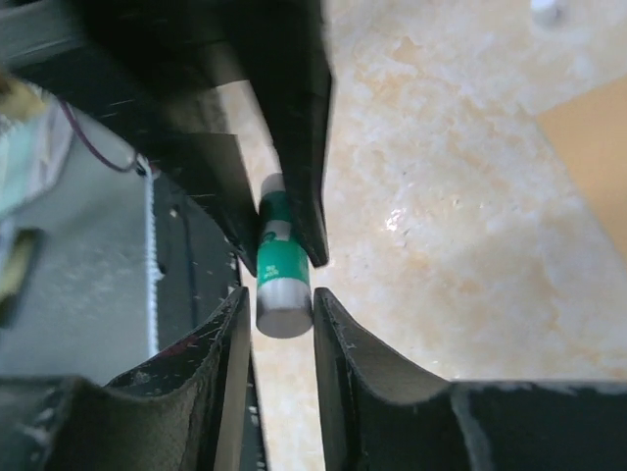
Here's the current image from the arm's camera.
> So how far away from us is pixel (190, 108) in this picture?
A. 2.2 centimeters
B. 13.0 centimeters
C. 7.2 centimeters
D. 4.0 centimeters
B.
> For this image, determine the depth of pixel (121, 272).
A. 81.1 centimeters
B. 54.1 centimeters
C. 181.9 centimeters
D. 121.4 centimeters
B.
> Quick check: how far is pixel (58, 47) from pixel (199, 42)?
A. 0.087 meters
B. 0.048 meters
B.
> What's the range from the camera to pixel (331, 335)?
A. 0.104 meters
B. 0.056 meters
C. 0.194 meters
A.
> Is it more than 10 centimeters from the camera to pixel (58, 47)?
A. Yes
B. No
B.
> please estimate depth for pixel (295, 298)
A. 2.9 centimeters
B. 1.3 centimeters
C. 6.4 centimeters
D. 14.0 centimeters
D.
